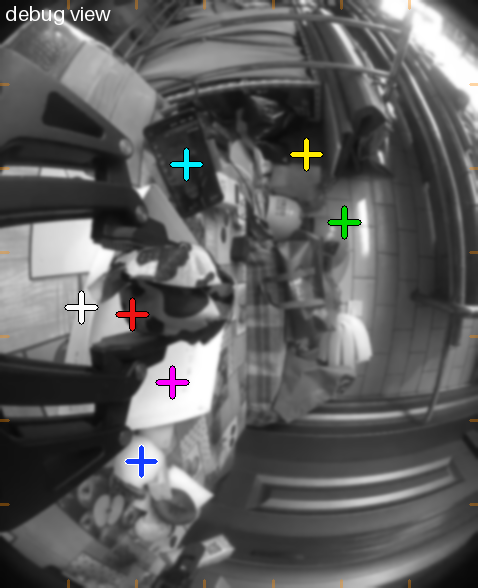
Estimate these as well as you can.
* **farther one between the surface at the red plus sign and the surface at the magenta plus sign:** surface at the magenta plus sign
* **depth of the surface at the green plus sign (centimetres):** 105.4
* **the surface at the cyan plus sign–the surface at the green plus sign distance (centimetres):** 102.0
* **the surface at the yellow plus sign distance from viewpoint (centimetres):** 100.9
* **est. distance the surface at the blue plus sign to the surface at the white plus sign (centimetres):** 18.6
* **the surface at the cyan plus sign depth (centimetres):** 27.2
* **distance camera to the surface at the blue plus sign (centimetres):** 18.8
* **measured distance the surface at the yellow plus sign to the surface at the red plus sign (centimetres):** 125.3
